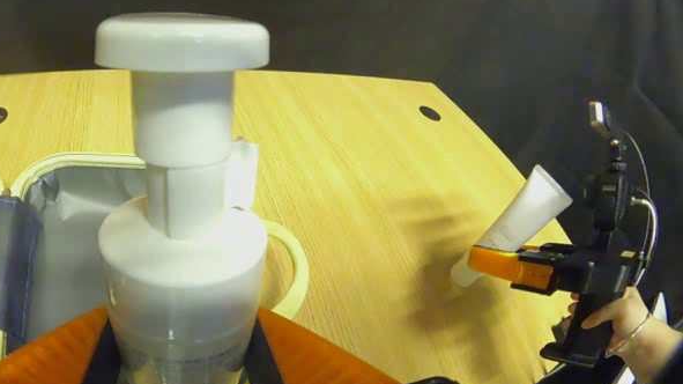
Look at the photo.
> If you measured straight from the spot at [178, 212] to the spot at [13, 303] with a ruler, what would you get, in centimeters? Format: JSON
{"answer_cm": 27.2}
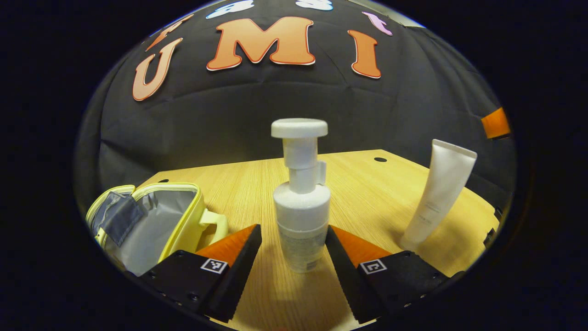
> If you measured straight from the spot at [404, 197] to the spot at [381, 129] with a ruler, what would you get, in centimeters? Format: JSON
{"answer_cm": 46.8}
